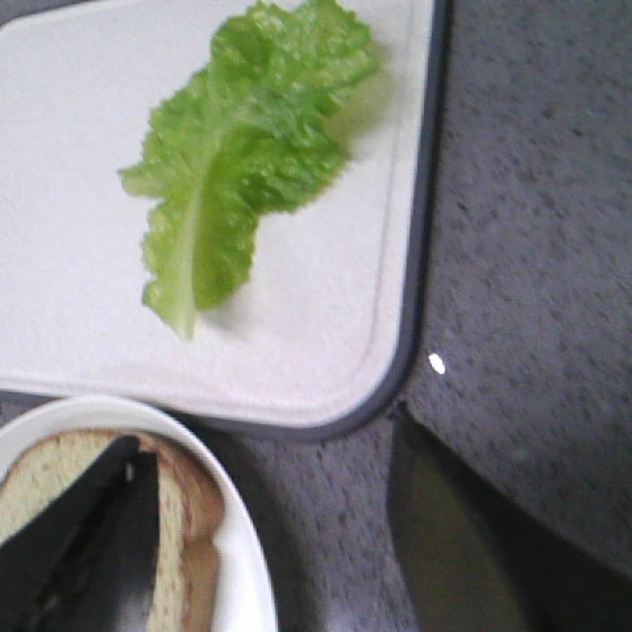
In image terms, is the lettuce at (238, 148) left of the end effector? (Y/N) Y
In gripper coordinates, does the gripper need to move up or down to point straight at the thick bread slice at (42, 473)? down
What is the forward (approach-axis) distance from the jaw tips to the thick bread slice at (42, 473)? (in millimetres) 120 millimetres
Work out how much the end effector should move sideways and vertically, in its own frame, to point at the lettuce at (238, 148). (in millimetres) left: 12 millimetres, up: 33 millimetres
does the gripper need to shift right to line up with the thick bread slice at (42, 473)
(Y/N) N
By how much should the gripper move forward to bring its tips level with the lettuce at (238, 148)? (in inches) 7.8 inches
